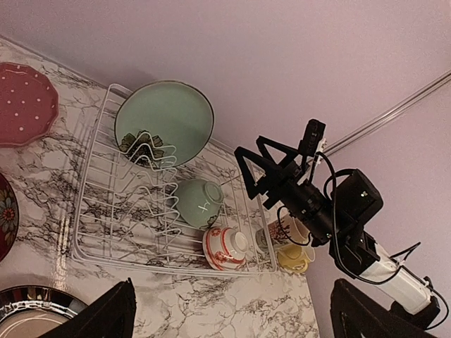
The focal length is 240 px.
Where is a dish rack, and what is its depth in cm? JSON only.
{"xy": [130, 227], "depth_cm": 39.7}
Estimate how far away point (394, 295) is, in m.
0.31
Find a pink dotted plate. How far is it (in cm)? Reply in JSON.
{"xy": [29, 96], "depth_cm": 31.8}
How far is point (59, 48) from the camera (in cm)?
40.0
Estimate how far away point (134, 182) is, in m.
0.45
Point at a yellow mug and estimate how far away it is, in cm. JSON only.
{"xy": [294, 257], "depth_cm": 61.6}
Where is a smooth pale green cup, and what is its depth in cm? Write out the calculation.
Position in the image: (201, 196)
Endpoints: (189, 225), (204, 179)
Span in the image = √((204 - 189)² + (225 - 179)²) = 48 px
Physical span ≈ 9.9 cm
Depth = focal length × physical span / span in the image = 240 × 9.9 / 48 = 49.5 cm
